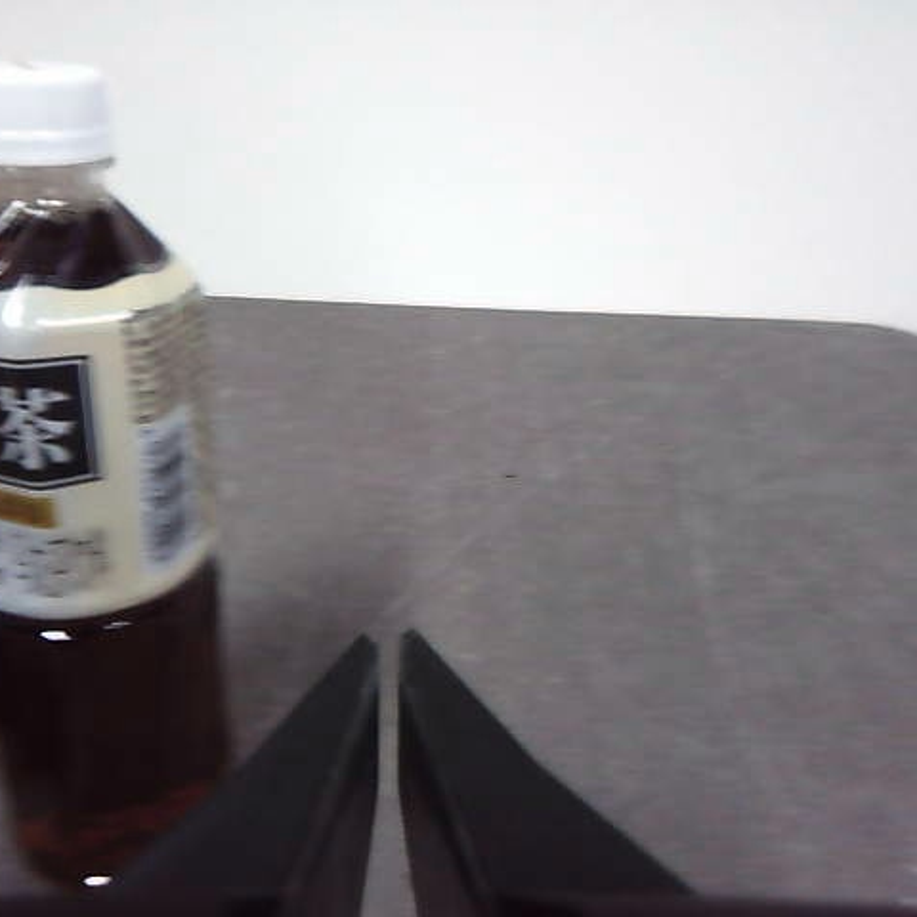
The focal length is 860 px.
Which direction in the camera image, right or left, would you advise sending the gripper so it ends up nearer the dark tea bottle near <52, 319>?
Left
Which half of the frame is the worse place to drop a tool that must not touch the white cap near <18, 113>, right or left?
Left
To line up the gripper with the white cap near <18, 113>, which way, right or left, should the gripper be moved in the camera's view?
Left
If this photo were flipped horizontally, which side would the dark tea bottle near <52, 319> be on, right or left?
Right
